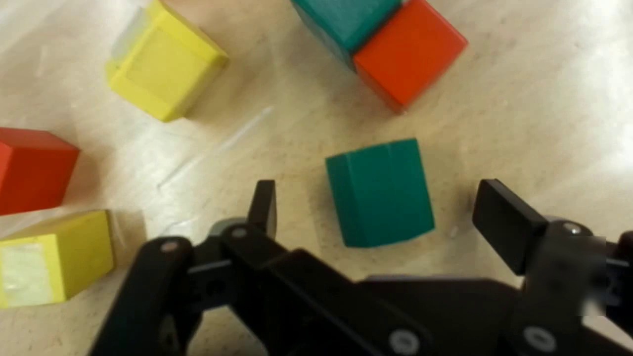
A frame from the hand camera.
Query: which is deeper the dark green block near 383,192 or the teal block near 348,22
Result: dark green block
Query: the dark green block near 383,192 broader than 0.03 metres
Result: yes
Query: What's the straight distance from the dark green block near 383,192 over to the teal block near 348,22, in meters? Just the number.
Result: 0.067
